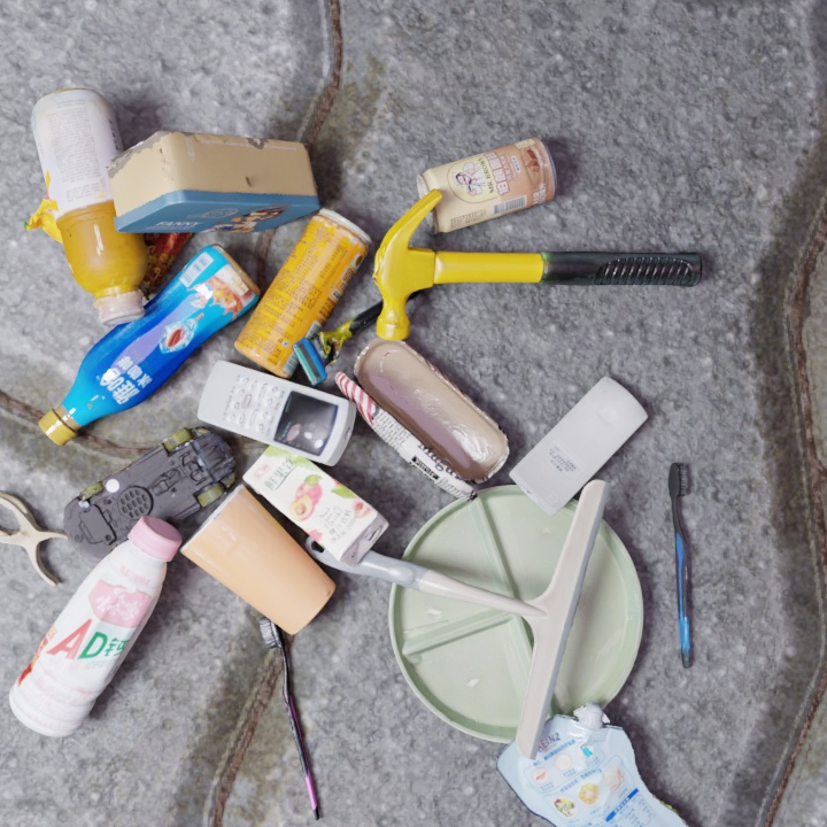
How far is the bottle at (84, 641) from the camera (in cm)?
88.8
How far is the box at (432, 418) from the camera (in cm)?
91.9
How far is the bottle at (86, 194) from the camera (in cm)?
87.1
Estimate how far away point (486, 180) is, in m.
0.914
